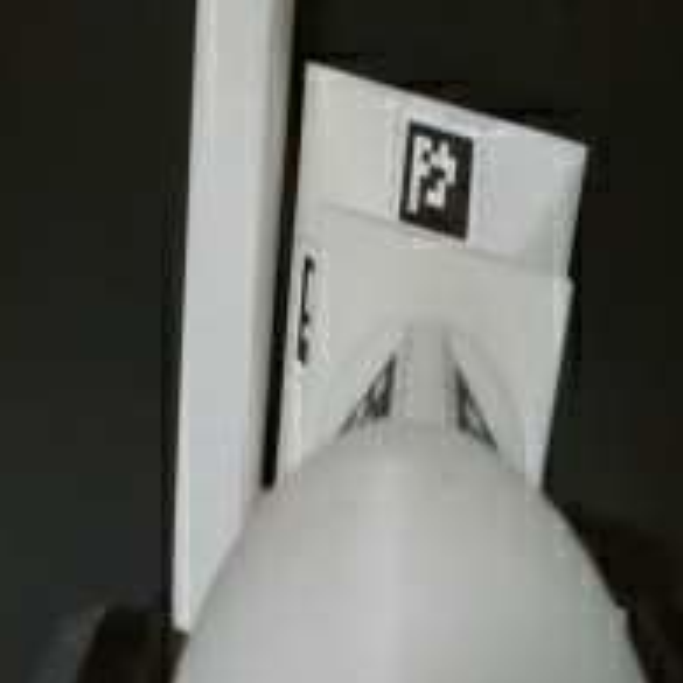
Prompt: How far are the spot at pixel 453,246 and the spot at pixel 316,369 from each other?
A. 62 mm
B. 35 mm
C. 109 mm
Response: B

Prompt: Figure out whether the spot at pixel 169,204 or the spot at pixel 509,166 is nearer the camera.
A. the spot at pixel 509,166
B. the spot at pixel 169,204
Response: A

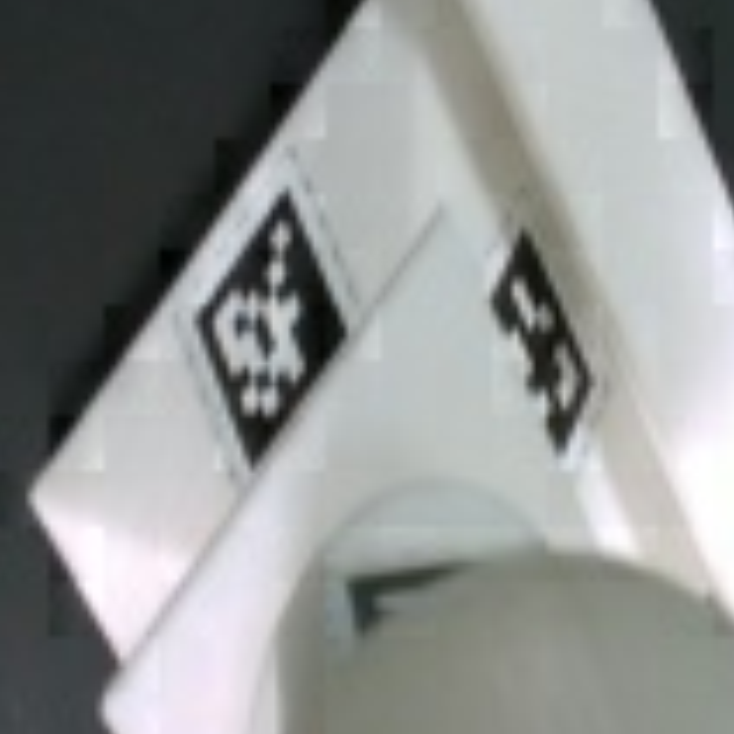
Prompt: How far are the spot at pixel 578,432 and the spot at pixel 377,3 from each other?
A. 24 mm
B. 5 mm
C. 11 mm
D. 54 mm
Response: D

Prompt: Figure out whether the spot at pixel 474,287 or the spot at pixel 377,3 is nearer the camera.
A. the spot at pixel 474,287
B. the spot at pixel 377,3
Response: A

